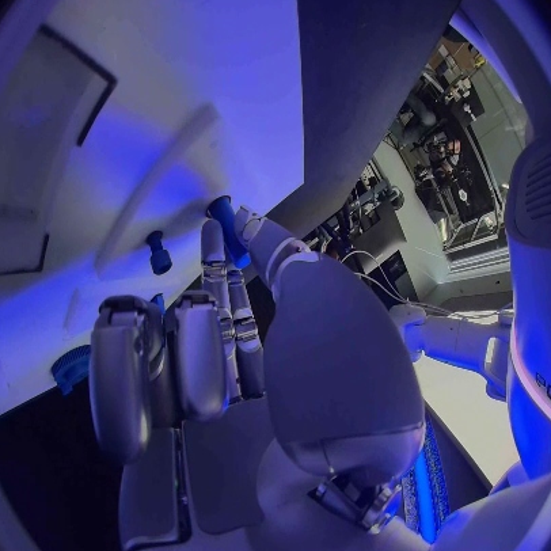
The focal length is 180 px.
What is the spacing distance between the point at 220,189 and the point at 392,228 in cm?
162.3

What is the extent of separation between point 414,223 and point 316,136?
3392 mm

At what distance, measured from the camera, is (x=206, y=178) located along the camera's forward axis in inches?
4.01

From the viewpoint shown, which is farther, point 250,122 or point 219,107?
point 250,122

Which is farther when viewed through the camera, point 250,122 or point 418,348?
point 418,348

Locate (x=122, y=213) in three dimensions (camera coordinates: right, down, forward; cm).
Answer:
(-8.0, -2.7, 7.4)

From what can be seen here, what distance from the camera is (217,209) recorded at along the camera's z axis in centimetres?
12.2

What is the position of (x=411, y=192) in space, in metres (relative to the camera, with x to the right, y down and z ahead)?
(2.304, -1.168, 2.476)

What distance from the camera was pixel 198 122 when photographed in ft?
0.229

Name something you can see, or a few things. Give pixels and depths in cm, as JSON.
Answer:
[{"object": "small blue peg", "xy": [225, 224], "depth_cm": 12.3}]

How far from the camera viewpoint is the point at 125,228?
82mm

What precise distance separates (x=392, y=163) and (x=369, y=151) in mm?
3155

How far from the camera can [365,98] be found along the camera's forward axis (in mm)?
134

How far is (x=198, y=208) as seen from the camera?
0.119 m

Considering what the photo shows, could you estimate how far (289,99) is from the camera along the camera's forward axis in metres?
0.094

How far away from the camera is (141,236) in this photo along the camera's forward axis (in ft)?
0.315

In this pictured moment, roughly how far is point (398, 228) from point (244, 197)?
1.595 m

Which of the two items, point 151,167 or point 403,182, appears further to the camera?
point 403,182
